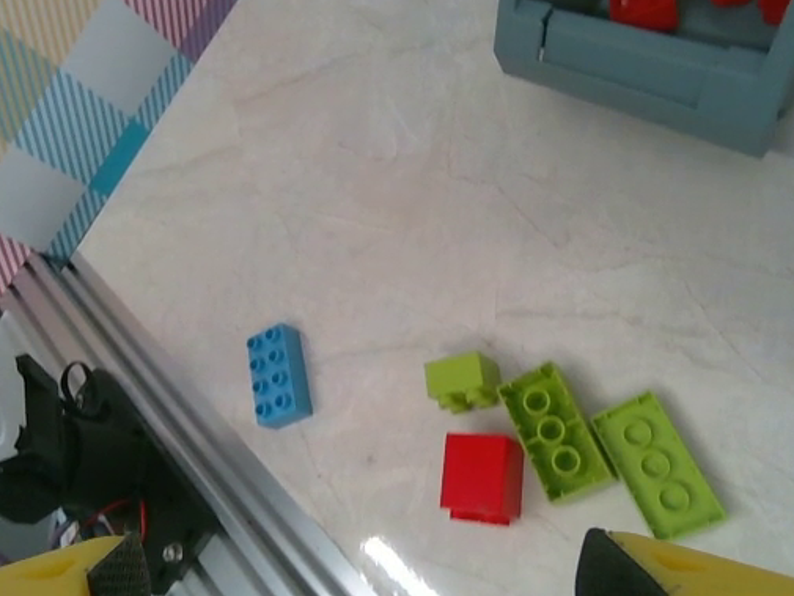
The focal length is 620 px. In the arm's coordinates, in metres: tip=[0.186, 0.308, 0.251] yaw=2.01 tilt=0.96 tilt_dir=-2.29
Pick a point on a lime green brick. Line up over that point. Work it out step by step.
Lime green brick: at (464, 379)
Where the gripper would land: (617, 577)
Gap right in the image: about -0.054 m
Gap up in the image: about 0.096 m
Image right, in the arm's axes = (cos(yaw), sin(yaw)) = (cos(2.01), sin(2.01)) = (-0.425, 0.905)
Image up, in the arm's axes = (-sin(yaw), cos(yaw)) = (-0.905, -0.425)
Move = gap right * image right + gap up * image up = -0.054 * (-0.425, 0.905) + 0.096 * (-0.905, -0.425) = (-0.064, -0.090) m
New position = tip + move = (0.186, 0.308) + (-0.064, -0.090) = (0.122, 0.218) m
Distance to move = sqrt((-0.064)^2 + (-0.090)^2) = 0.110 m
Already lined up (within 0.02 m)? 0.110 >= 0.02, so no
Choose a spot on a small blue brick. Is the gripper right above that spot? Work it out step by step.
Small blue brick: at (280, 382)
Where the gripper would land: (617, 577)
Gap right in the image: about -0.182 m
Gap up in the image: about 0.119 m
Image right, in the arm's axes = (cos(yaw), sin(yaw)) = (cos(2.01), sin(2.01)) = (-0.425, 0.905)
Image up, in the arm's axes = (-sin(yaw), cos(yaw)) = (-0.905, -0.425)
Move = gap right * image right + gap up * image up = -0.182 * (-0.425, 0.905) + 0.119 * (-0.905, -0.425) = (-0.030, -0.215) m
New position = tip + move = (0.186, 0.308) + (-0.030, -0.215) = (0.156, 0.093) m
Distance to move = sqrt((-0.030)^2 + (-0.215)^2) = 0.217 m
Lined up (within 0.02 m)? 0.217 >= 0.02, so no
